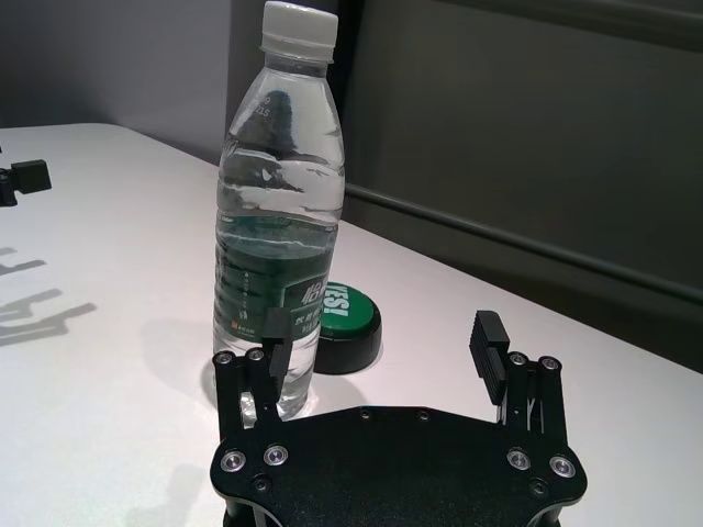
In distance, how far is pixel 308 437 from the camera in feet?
0.340

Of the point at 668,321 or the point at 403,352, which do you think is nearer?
the point at 403,352

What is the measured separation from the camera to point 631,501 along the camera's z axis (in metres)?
0.245

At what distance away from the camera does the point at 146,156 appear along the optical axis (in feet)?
1.919

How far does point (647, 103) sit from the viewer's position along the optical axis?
2.287ft

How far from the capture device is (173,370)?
0.263m

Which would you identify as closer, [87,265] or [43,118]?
[87,265]

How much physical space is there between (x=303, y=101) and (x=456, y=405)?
0.213 m

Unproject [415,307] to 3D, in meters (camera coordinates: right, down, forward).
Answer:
(0.055, 0.035, 0.385)

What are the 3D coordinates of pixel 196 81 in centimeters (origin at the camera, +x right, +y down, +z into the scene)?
(-24.2, -28.6, 66.0)

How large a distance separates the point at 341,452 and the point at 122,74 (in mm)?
801

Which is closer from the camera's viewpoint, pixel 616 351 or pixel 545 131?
pixel 616 351

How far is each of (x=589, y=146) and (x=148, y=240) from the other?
72.4 centimetres

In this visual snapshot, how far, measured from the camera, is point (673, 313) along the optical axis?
0.817 metres

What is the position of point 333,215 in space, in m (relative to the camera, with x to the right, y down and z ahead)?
(-0.009, -0.023, 0.191)

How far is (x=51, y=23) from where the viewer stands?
707 millimetres

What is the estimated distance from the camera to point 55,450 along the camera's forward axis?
0.204 meters

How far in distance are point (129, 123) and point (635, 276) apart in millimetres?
859

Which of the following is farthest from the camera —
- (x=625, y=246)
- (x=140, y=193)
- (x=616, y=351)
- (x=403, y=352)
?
(x=625, y=246)

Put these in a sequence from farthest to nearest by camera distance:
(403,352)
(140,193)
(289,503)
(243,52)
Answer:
(243,52)
(140,193)
(403,352)
(289,503)

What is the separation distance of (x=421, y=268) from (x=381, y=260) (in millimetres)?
43

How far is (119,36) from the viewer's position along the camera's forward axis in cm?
67.8

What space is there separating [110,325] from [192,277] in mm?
83
